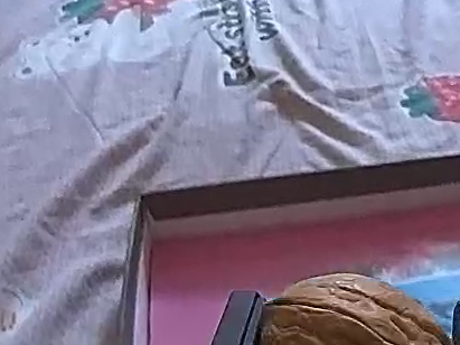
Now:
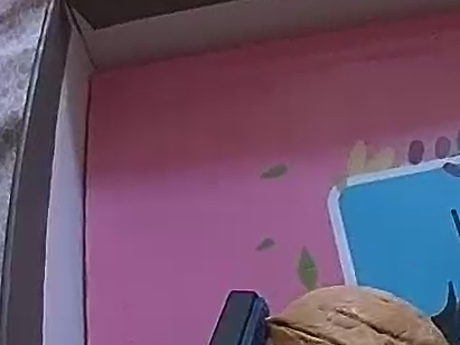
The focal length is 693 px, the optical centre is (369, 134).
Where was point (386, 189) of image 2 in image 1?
hidden
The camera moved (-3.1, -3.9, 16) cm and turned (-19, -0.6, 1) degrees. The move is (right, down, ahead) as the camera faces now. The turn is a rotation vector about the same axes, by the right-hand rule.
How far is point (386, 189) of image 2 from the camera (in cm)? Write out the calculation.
In image 1: hidden, so can't triangulate
Depth ≈ 15.7 cm
